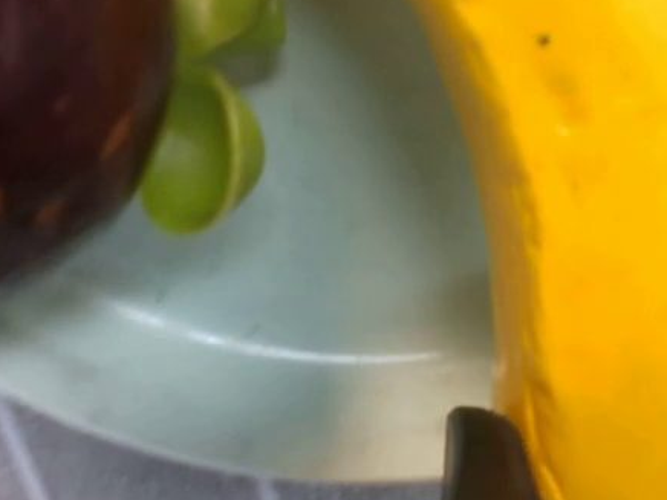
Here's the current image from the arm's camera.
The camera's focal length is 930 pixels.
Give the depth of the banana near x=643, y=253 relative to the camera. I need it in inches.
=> about 3.7 in
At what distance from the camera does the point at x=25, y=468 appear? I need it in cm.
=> about 16.4 cm
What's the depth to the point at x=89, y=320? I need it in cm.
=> about 14.4 cm
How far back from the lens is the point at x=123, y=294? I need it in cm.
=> about 14.6 cm
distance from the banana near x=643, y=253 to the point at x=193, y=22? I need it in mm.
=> about 57 mm
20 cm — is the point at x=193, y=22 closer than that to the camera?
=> yes
